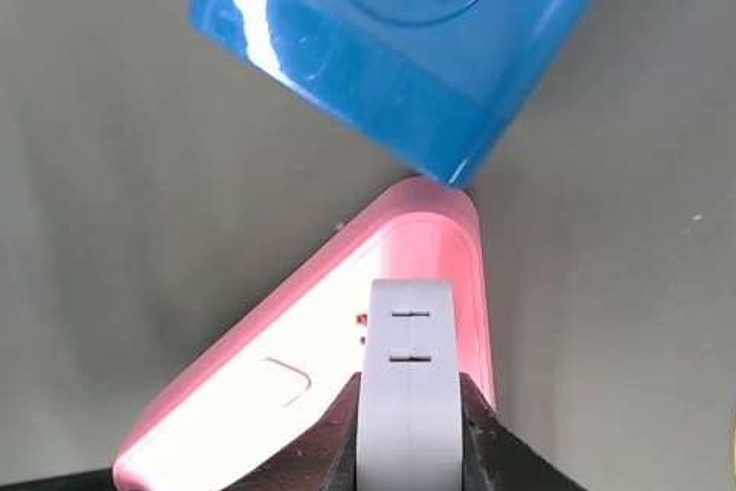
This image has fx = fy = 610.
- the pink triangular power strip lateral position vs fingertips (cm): left by 3.9
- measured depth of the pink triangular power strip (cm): 16.4
